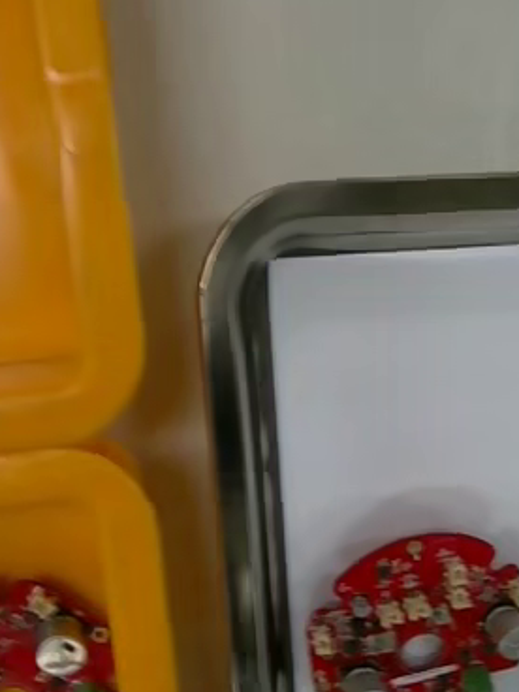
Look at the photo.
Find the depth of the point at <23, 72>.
25.6 centimetres

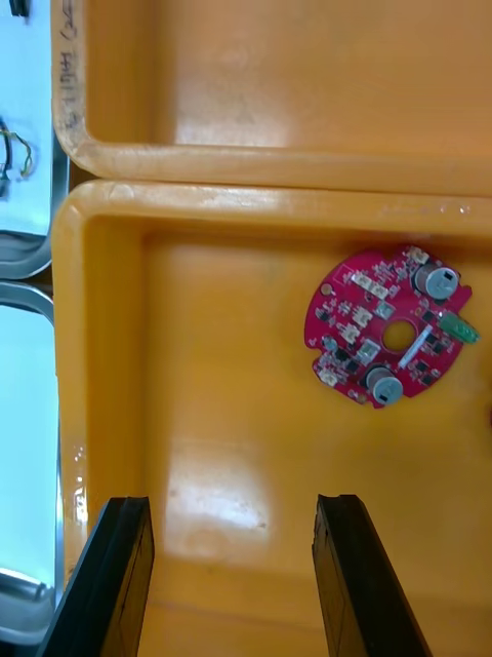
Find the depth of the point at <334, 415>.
24.7 centimetres

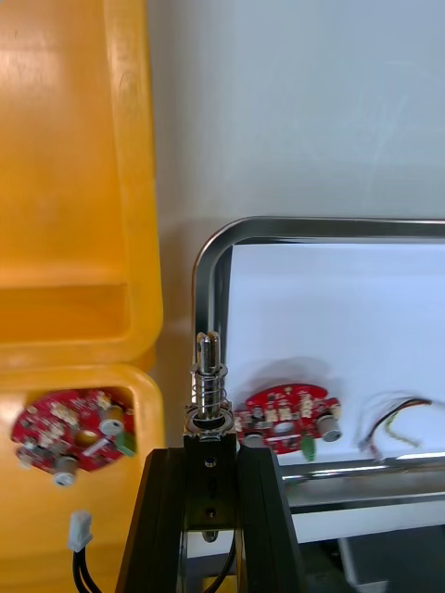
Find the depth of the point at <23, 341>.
18.4 centimetres

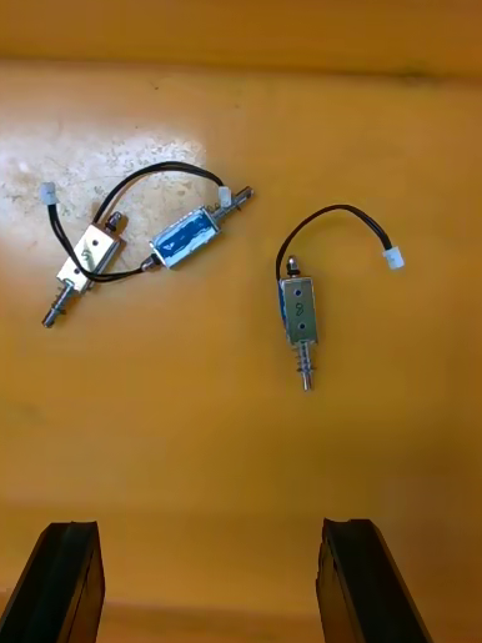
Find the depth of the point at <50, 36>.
19.5 centimetres

